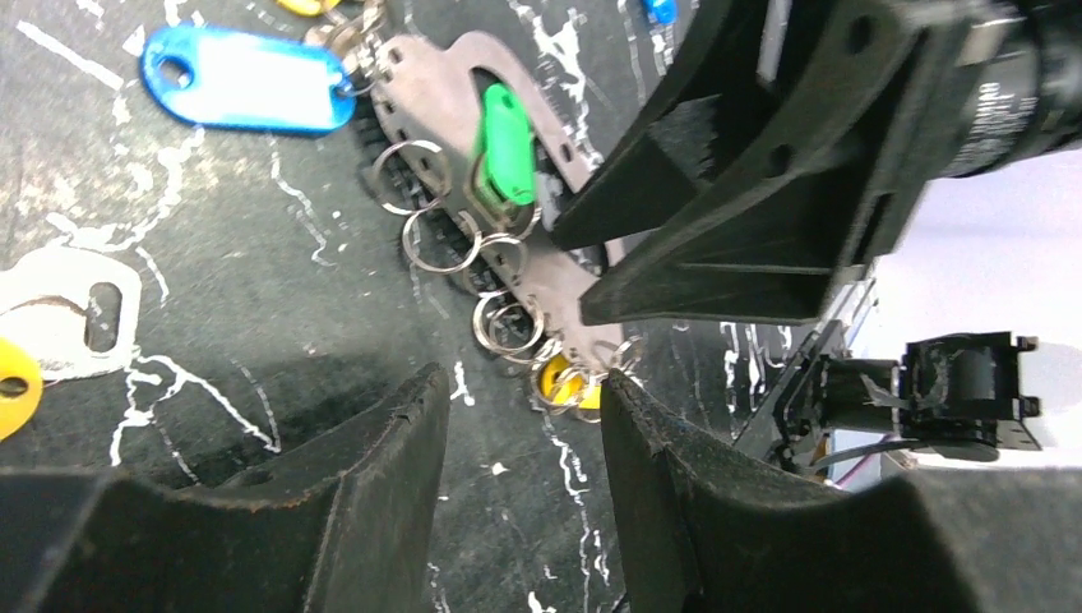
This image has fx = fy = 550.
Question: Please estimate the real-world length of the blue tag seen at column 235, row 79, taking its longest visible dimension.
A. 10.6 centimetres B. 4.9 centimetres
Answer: B. 4.9 centimetres

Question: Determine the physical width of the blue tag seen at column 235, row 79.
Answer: 2.4 centimetres.

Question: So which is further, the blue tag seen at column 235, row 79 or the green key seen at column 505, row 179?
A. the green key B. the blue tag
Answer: A. the green key

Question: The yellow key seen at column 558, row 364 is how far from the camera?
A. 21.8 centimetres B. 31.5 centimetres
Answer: A. 21.8 centimetres

